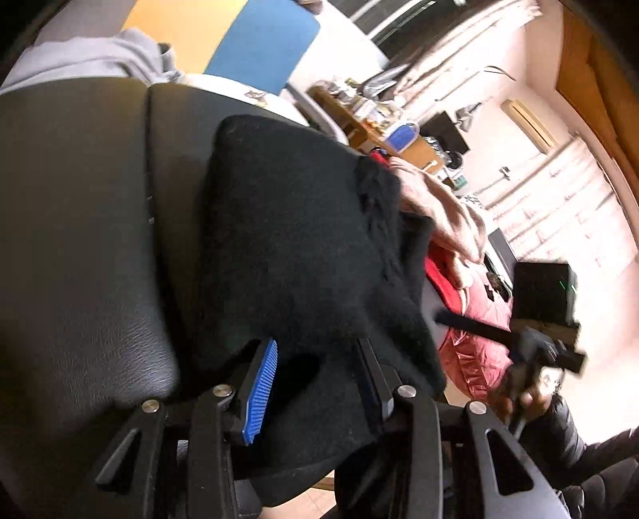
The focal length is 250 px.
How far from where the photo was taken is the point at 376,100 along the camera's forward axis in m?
1.323

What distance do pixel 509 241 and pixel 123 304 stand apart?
3.181 metres

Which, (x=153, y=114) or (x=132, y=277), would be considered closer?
(x=132, y=277)

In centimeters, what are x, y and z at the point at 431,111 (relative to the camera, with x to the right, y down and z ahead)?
(107.6, -151.8, 168.3)

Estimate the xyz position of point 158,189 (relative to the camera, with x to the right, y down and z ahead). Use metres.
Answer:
(-0.137, -0.077, 0.176)

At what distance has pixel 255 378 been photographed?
0.083m

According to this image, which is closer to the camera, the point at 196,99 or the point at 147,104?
the point at 147,104

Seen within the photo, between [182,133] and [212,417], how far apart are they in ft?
1.009

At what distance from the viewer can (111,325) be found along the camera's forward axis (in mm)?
107

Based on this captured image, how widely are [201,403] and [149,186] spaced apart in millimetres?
193

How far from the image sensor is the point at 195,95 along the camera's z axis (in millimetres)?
299

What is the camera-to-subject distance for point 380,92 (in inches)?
49.91

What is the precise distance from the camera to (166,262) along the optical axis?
15.3 centimetres

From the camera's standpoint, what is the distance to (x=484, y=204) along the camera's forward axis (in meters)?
2.373

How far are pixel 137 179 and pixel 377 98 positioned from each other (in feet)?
5.663

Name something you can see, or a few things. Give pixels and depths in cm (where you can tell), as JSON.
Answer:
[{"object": "red padded jacket", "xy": [474, 360], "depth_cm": 91.8}, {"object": "dark garment", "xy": [296, 248]}]

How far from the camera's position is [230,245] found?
13.2 cm

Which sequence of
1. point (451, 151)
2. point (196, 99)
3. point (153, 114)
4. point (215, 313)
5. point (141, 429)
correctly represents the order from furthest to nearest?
point (451, 151)
point (196, 99)
point (153, 114)
point (215, 313)
point (141, 429)
